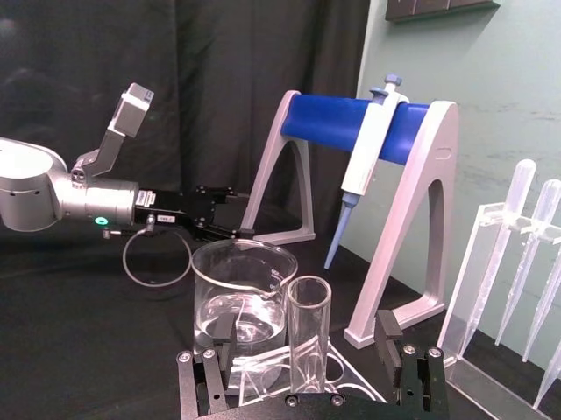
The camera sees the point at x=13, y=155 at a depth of 383 millimetres.
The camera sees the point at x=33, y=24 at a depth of 670 millimetres.
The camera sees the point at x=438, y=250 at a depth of 433 millimetres.
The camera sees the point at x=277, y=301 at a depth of 287 millimetres.
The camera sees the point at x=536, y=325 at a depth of 306 millimetres.
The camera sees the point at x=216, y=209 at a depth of 833 millimetres.
